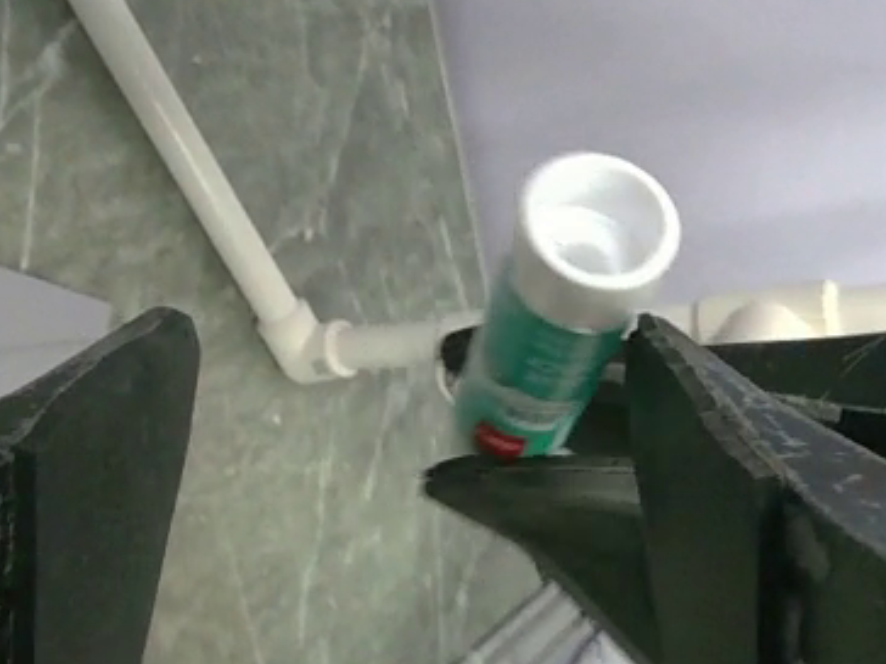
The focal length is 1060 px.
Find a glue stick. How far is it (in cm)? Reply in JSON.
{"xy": [595, 249], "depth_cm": 13.5}
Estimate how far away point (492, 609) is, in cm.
79.2
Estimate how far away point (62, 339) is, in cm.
51.7
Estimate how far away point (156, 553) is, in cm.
13.0
